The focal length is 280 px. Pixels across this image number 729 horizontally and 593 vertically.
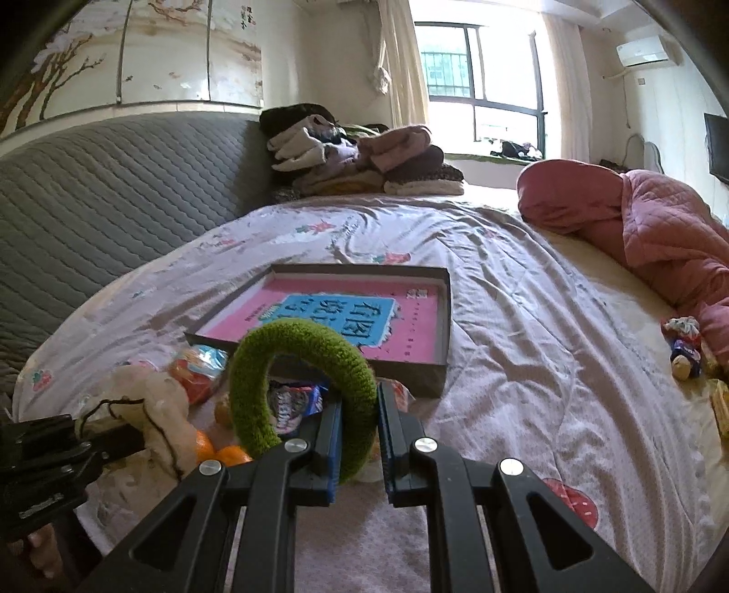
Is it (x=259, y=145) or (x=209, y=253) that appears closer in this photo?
(x=209, y=253)

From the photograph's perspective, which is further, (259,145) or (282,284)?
(259,145)

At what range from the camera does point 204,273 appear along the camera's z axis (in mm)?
544

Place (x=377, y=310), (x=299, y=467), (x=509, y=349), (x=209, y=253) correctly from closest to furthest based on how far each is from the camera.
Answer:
(x=299, y=467)
(x=509, y=349)
(x=377, y=310)
(x=209, y=253)

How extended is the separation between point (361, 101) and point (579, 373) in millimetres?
3001

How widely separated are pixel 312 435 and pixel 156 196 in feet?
3.431

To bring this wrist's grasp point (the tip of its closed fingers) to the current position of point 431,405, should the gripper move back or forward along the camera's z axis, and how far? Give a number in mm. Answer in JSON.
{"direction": "forward", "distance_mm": 98}

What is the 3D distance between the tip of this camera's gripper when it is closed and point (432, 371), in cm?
11.1

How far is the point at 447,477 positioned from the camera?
6.4 centimetres

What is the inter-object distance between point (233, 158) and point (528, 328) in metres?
1.371

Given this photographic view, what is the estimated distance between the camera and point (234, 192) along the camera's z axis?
110.5cm

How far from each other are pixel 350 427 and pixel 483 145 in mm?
3415

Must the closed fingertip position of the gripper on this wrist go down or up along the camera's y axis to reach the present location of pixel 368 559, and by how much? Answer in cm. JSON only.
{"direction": "down", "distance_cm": 10.8}

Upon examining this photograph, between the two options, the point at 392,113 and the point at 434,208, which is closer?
the point at 434,208

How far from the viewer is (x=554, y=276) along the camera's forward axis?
0.400 metres

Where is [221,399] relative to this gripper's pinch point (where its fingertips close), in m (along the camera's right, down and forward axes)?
(-0.122, 0.033, 0.082)

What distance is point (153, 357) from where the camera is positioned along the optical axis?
0.996 feet

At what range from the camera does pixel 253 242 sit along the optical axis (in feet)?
2.219

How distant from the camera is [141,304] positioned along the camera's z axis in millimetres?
434

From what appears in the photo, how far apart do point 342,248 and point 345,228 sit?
0.498ft

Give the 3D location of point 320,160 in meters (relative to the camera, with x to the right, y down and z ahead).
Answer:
(-0.206, -0.782, 1.216)

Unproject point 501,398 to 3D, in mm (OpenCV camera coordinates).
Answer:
(126, 72, 223)

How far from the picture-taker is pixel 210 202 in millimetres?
975

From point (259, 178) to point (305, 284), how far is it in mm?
1135

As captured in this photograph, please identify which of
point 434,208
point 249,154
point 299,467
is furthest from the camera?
point 249,154

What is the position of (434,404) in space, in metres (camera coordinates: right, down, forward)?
(0.063, 0.074, 0.228)

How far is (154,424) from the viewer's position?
103 millimetres
